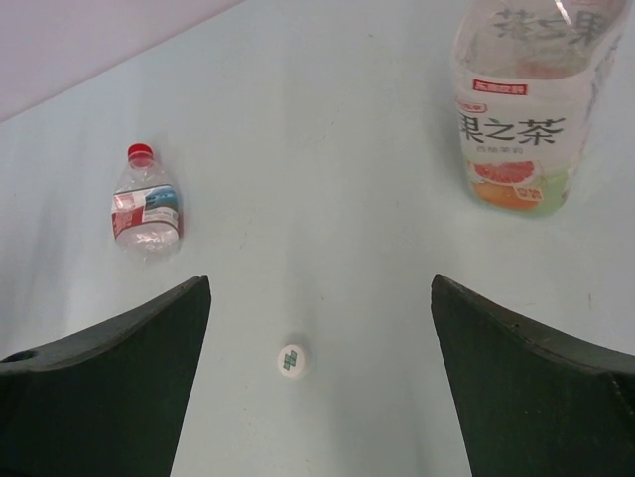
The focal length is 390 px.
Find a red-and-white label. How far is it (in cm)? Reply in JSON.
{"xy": [483, 86], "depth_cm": 19.7}
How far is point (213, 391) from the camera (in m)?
0.393
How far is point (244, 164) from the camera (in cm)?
47.8
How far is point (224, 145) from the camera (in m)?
0.503
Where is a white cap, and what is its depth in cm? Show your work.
Location: (292, 357)
Edge pixels: (292, 344), (292, 378)
Apparent size = 378 - 344 = 34 px
True size: about 3.1 cm
Depth = focal length * true size / apparent size = 390 * 3.1 / 34 = 35.6 cm
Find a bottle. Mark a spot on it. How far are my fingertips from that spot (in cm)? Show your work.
Where the fingertips would meet: at (318, 285), depth: about 14.9 cm
Bottle: at (146, 229), depth: about 44.8 cm
Forward = object depth - fingertip depth = 44.8 - 14.9 = 29.9 cm
Right of the fingertips: about -20.3 cm
Down from the fingertips: about -3.1 cm
Total distance = sqrt(forward^2 + right^2 + down^2) = sqrt(29.9^2 + (-20.3)^2 + (-3.1)^2) = 36.3 cm
